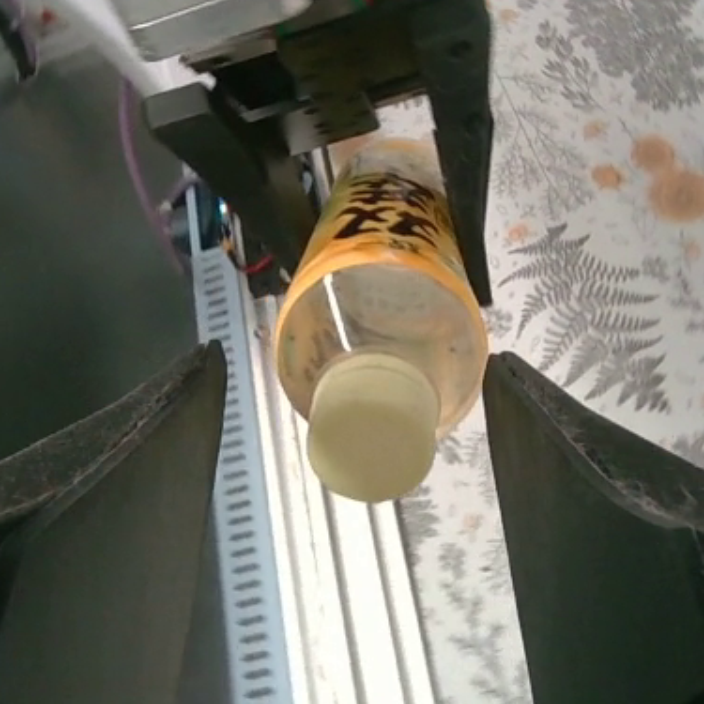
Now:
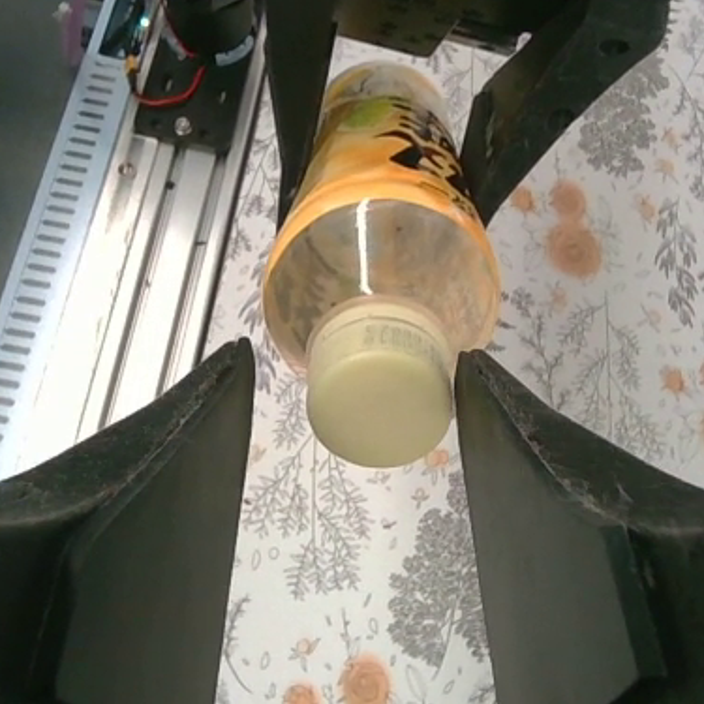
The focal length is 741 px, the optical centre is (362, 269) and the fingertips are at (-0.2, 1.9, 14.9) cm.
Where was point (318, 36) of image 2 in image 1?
[241, 174]
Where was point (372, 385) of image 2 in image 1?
[353, 426]
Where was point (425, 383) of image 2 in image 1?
[400, 415]
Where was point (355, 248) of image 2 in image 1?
[330, 317]
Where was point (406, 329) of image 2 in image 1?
[376, 373]
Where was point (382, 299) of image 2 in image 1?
[358, 352]
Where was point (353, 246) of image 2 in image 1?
[329, 316]
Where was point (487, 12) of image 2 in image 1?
[373, 74]
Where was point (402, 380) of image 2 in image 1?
[378, 416]
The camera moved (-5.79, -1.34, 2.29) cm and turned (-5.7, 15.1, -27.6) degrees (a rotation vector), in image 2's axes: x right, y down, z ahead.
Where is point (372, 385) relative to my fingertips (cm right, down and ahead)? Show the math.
Same point in image 1: (353, 426)
Lens distortion: small
With the camera's turn undone = (353, 426) rotated by (5.7, -15.1, 27.6) degrees = (103, 288)
Shift in x = 103 - 372 = -269 px
Pixels from centre = 103 - 362 = -259 px
Depth = (focal length * move right - pixels from centre * move ahead) / shift = (741 * (-5.79) - (-259) * 2.29) / (-269) = (-4290.39 - (-593.11)) / (-269) = -3697.28 / (-269) = 13.7 cm
Right of the camera = (x - centre x) * depth / focal length = (372 - 362) * 13.7 / 741 = 0.2 cm
Down from the camera = (y - centre y) * depth / focal length = (385 - 269) * 13.7 / 741 = 2.1 cm
Offset = (right, down, depth) - fingertips = (0.2, 2.1, 13.7) - (-0.2, 1.9, 14.9) = (0.4, 0.2, -1.2) cm
If I closed now, would that point be between the fingertips? yes
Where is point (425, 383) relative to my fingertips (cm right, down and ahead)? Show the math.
Same point in image 1: (400, 415)
Lens distortion: small
With the camera's turn undone = (400, 415) rotated by (5.7, -15.1, 27.6) degrees = (154, 299)
Shift in x = 154 - 425 = -271 px
Pixels from centre = 154 - 362 = -208 px
Depth = (focal length * move right - pixels from centre * move ahead) / shift = (741 * (-5.79) - (-208) * 2.29) / (-271) = (-4290.39 - (-476.32)) / (-271) = -3814.07 / (-271) = 14.1 cm
Right of the camera = (x - centre x) * depth / focal length = (425 - 362) * 14.1 / 741 = 1.2 cm
Down from the camera = (y - centre y) * depth / focal length = (383 - 269) * 14.1 / 741 = 2.2 cm
Offset = (right, down, depth) - fingertips = (1.2, 2.2, 14.1) - (-0.2, 1.9, 14.9) = (1.4, 0.3, -0.8) cm
If I closed now, would that point be between the fingertips? yes
